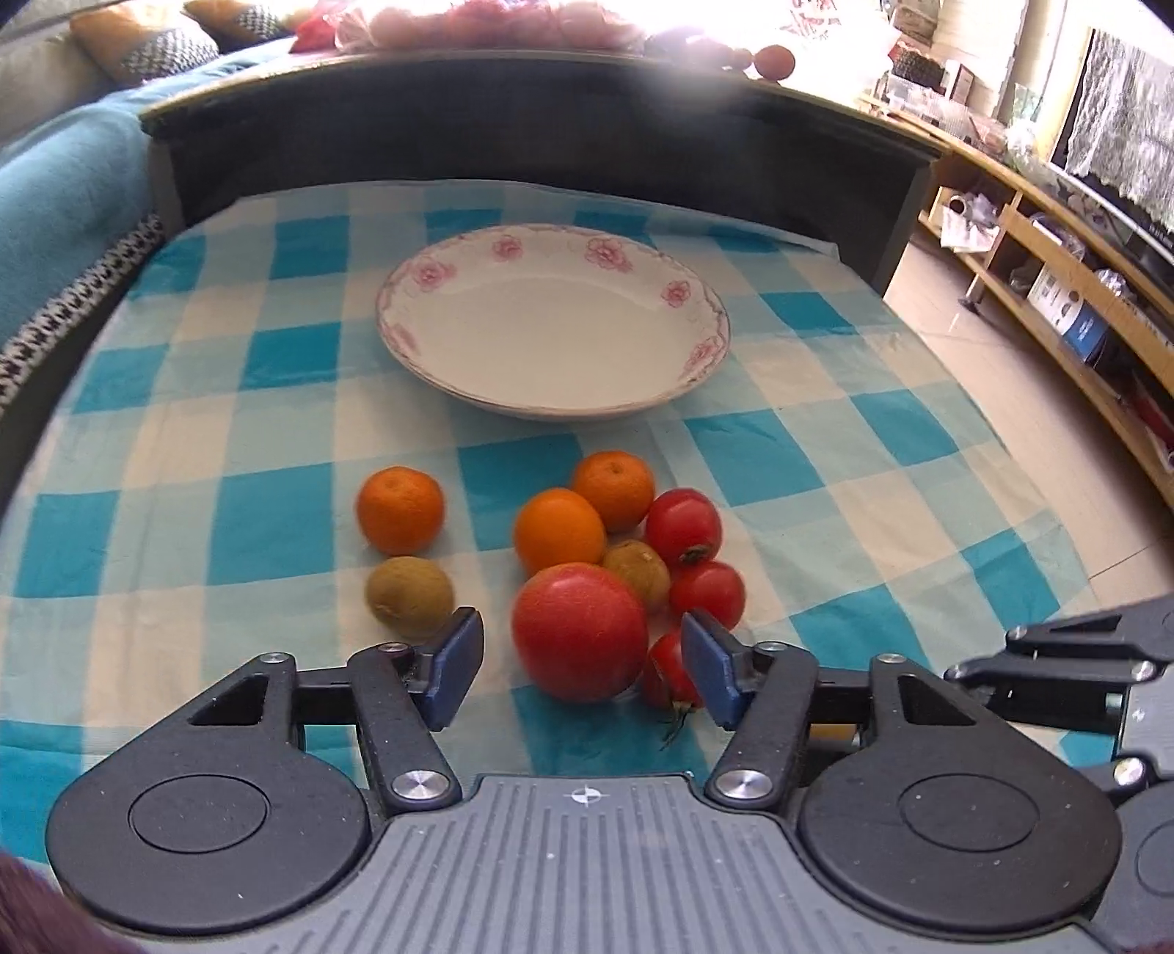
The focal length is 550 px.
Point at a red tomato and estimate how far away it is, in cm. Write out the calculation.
Pixel: (580, 630)
Edge pixels: (513, 640), (646, 625)
Size in pixels = √((646 − 513)² + (640 − 625)²) = 134 px
Actual size ≈ 3.8 cm
Distance from the camera = focal length × actual size / size in pixels = 550 × 3.8 / 134 = 15.6 cm
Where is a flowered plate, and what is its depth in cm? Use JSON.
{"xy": [560, 323], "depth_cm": 30.3}
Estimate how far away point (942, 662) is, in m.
0.195
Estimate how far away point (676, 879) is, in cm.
4.3
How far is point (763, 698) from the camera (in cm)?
8.4
